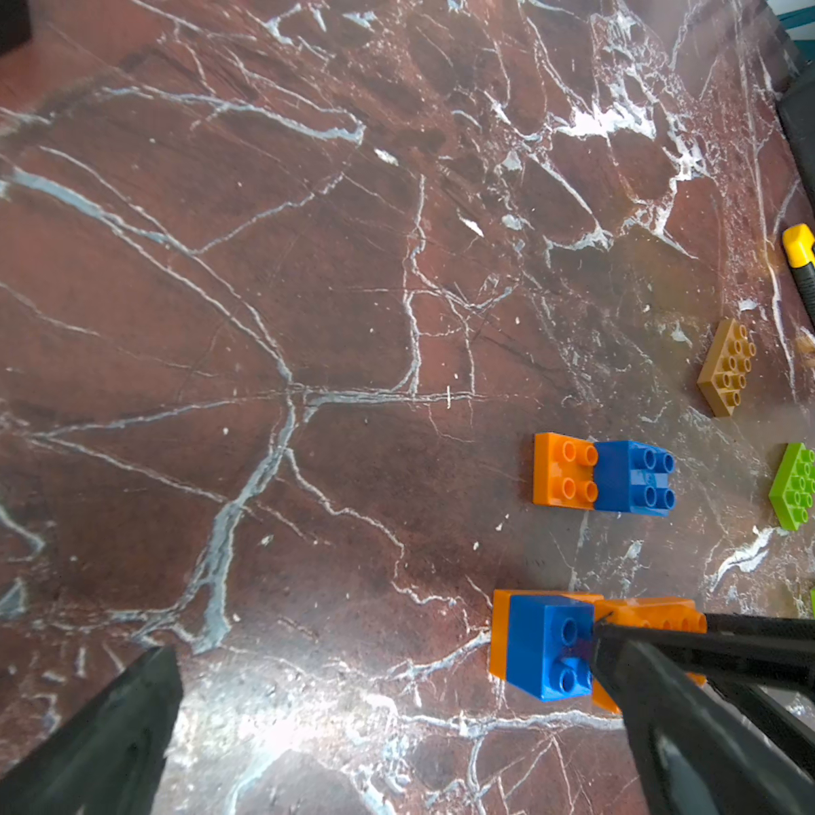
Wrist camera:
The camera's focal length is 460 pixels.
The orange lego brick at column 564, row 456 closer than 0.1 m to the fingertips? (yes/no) No.
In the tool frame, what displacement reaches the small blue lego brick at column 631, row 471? Right 0.110 m, then down 0.032 m, then forward 0.114 m.
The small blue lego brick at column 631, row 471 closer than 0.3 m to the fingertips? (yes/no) Yes.
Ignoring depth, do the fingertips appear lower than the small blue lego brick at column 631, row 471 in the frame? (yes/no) Yes.
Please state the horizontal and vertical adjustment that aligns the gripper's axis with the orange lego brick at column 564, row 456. Right 0.078 m, then down 0.026 m.
